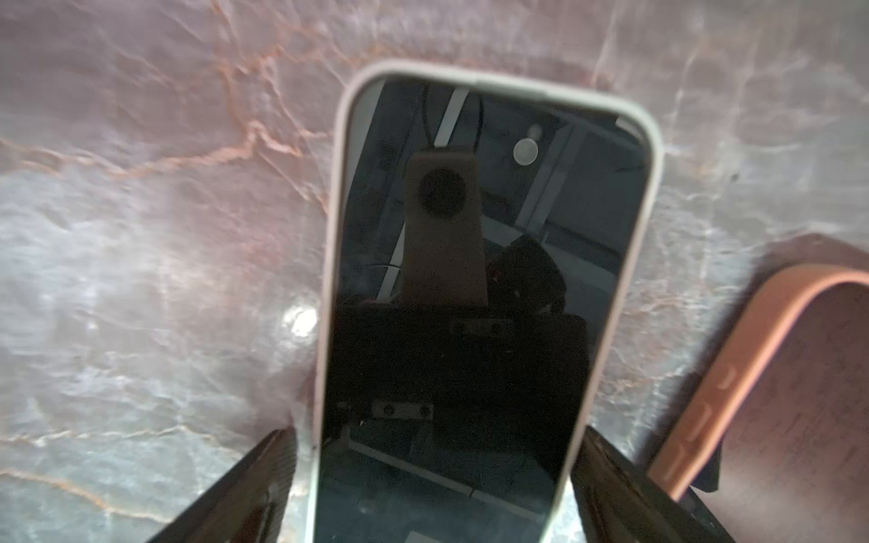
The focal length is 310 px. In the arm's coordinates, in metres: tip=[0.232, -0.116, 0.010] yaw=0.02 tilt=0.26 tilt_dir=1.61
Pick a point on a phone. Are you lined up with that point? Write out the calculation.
Phone: at (469, 145)
Where the gripper would land: (431, 441)
Error right in the image ≈ 0.010 m
Error up in the image ≈ 0.081 m
Image right, in the arm's axes = (cos(yaw), sin(yaw)) = (cos(0.02), sin(0.02)) = (1.000, 0.020)
Image up, in the arm's axes = (-sin(yaw), cos(yaw)) = (-0.020, 1.000)
Move = error right · image right + error up · image up = 0.010 · (1.000, 0.020) + 0.081 · (-0.020, 1.000) = (0.008, 0.081) m
Goal = tip + move = (0.232, -0.116) + (0.008, 0.081) = (0.240, -0.035) m
Length of the move = √(0.008² + 0.081²) = 0.081 m
Lined up (within 0.02 m)? 0.081 ≥ 0.02, so no
